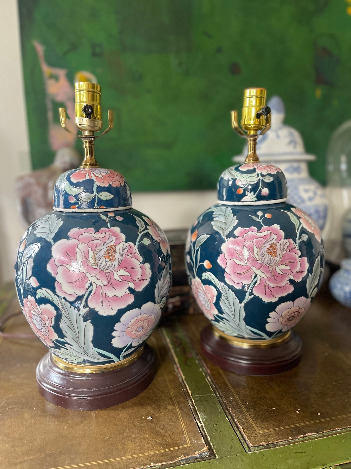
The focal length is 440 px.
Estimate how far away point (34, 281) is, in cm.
54.3
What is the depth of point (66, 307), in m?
0.535
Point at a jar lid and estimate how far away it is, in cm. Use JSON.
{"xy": [91, 191], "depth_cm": 56.3}
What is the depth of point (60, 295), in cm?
53.3
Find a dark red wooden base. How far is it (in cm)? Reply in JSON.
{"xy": [94, 383], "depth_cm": 58.0}
